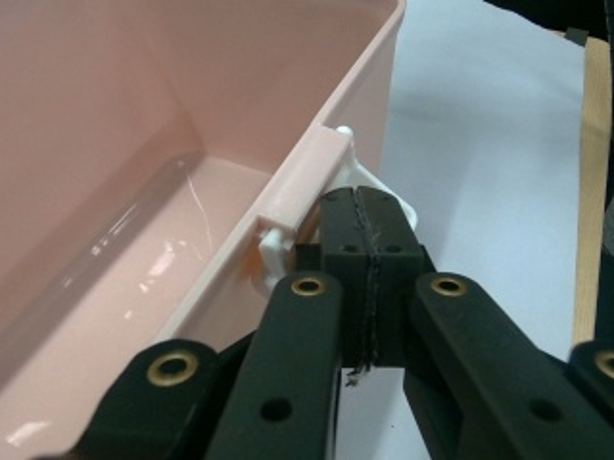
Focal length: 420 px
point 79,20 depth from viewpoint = 206 mm
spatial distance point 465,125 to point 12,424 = 314 mm
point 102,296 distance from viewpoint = 227 mm
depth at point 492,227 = 242 mm
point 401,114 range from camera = 311 mm
